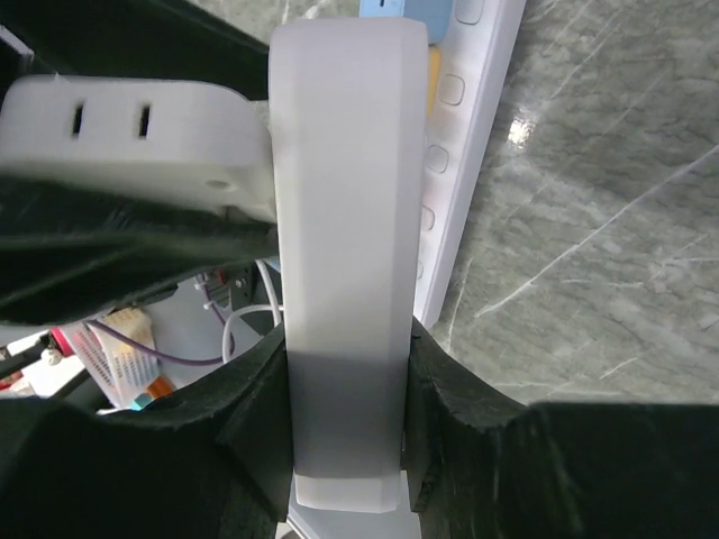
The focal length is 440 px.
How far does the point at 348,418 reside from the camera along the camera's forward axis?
0.366 ft

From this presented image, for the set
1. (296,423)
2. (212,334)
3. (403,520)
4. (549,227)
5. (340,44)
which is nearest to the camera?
(340,44)

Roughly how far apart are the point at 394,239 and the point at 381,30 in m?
0.040

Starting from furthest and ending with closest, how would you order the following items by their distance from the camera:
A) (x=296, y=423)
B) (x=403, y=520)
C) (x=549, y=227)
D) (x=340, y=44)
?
(x=403, y=520) > (x=549, y=227) > (x=296, y=423) > (x=340, y=44)

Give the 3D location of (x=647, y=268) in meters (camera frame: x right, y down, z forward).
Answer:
(0.157, 0.001, 0.246)

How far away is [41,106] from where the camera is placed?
0.270ft

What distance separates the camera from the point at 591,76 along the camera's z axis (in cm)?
22.9

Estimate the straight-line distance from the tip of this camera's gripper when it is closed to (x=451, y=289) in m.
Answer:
0.209

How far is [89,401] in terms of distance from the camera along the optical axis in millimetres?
1627

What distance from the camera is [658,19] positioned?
0.202 m

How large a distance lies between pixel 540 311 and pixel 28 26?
29.4 centimetres

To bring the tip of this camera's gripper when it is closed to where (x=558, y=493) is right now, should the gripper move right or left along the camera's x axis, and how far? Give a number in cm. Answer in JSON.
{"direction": "right", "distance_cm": 1.9}

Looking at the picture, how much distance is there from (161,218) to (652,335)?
0.891 ft

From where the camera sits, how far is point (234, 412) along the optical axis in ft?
0.241

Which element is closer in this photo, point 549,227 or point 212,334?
point 549,227

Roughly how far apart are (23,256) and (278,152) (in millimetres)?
69

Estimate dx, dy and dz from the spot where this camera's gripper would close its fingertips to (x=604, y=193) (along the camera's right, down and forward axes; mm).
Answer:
(138, -60, 97)

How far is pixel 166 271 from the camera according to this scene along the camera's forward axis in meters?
0.127

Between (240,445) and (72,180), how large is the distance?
0.062 meters

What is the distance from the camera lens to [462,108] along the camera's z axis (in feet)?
0.822

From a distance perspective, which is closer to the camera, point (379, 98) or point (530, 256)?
point (379, 98)

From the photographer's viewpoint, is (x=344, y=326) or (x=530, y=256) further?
(x=530, y=256)

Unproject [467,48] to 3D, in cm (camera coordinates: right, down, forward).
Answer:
(5.4, -11.7, 23.5)

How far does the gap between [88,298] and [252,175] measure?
0.075 metres

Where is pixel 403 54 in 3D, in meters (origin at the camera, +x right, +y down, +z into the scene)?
(0.007, -0.039, 0.081)

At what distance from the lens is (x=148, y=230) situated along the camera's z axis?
9.8cm

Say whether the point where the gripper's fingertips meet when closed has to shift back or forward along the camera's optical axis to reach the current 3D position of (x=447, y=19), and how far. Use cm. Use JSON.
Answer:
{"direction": "forward", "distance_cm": 8.5}
